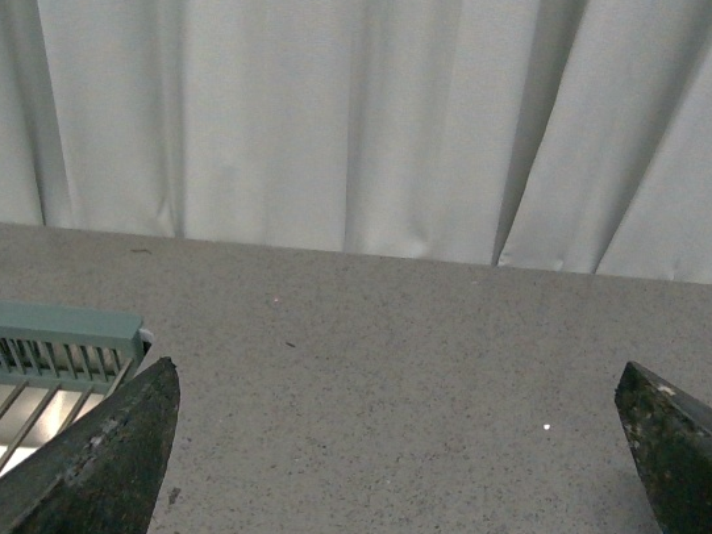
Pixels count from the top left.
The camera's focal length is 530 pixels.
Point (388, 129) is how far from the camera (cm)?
58.6
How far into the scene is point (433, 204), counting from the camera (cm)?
62.8
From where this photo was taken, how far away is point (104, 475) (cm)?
7.3
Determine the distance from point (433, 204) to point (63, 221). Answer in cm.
47.8
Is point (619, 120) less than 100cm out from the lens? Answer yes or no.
yes
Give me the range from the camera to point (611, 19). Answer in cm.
50.5
